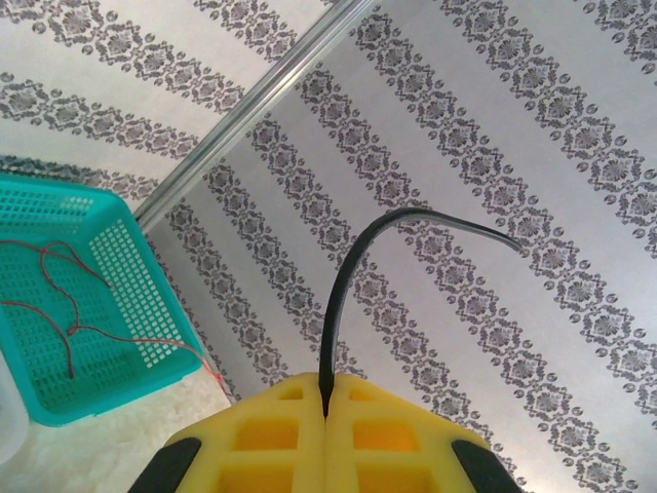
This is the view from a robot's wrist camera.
**Estimate how far point column 31, row 353 lies from point column 260, row 367 in the physical scene. A rough figure will do. Tell me briefly.**
Around 0.40 metres.

**What's the difference between how far point column 260, row 367 is and how far point column 388, row 26 is from the camera? A rough figure will do. Tell me briefly.**
It's 0.14 metres deeper.

**From this vantage point, how far off is point column 575, row 413? A rough figure will do. Tell me briefly.**
Depth: 0.60 metres.

**Quick one: depth of point column 511, row 336? A rough figure will do. Tell me briefly.**
About 0.63 metres from the camera.

**Tell me if point column 31, row 353 is beyond 0.2 metres from the camera. (yes/no)**
Yes.

**Point column 605, row 51 is how far from the camera? A rough figure will do. Tell me briefly.**
I'd estimate 0.56 metres.

**For the log: distance between point column 605, row 51 and point column 511, row 336? A rough figure will do. Tell me briefly.**
The distance is about 0.43 metres.

**Distance between point column 388, row 26 and point column 575, row 413 please
A rough figure will do. Tell me briefly.**
Close to 0.69 metres.

